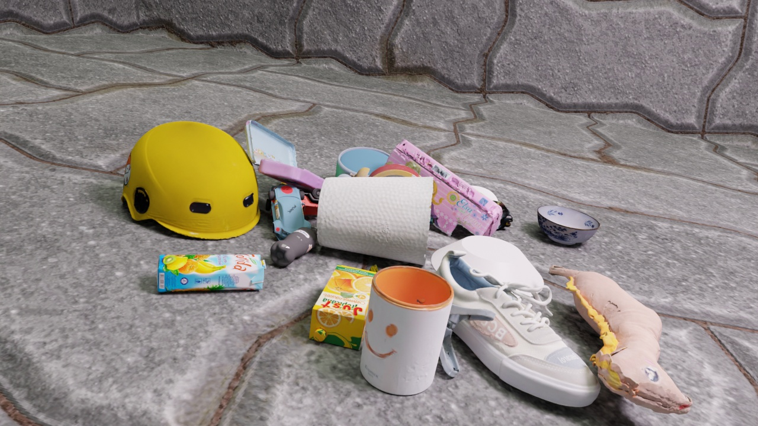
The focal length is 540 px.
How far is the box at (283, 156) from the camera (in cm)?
95.8
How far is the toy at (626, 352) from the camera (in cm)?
63.9
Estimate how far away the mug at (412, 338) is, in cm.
55.7
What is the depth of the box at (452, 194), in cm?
96.8
